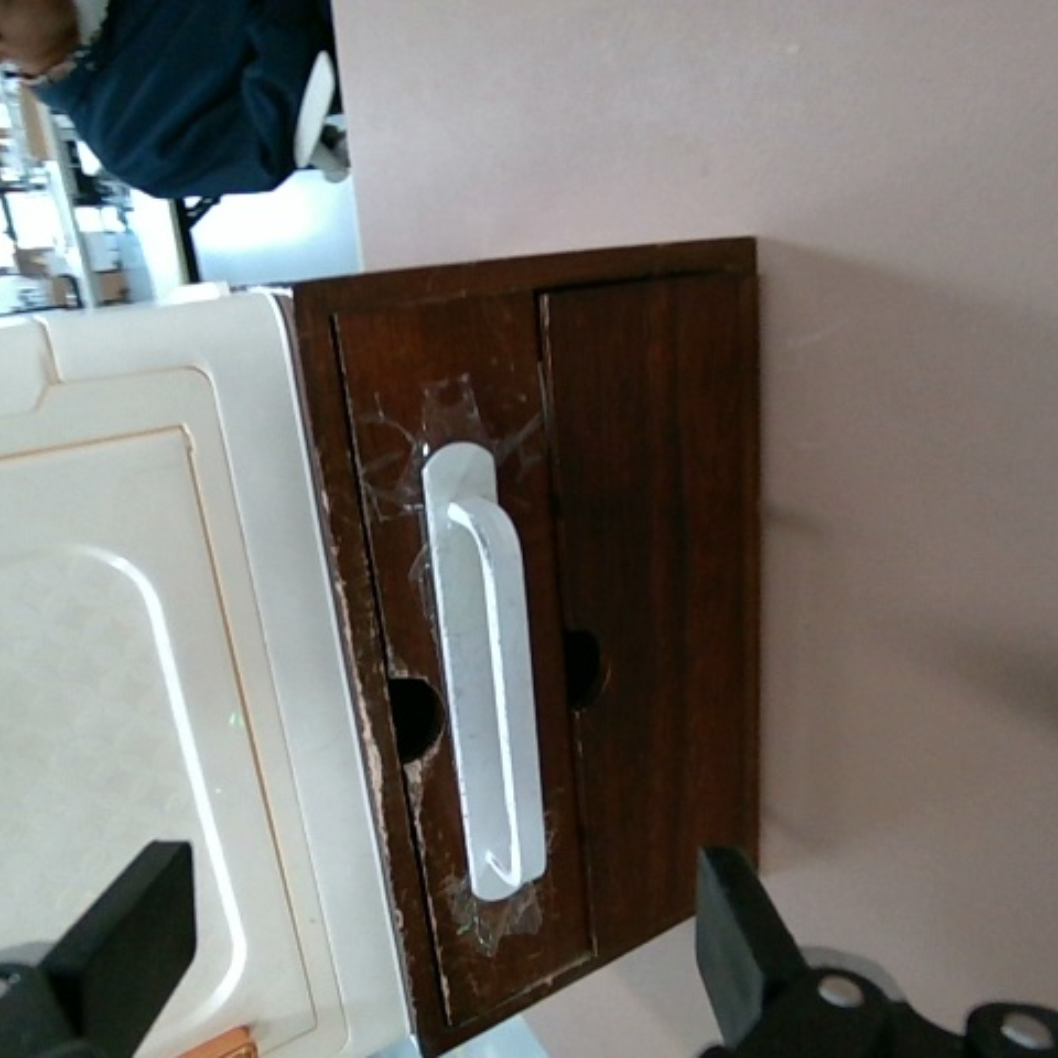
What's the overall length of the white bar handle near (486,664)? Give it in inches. Best guess, 7.4 in.
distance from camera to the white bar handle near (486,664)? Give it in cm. That's 34.7 cm.
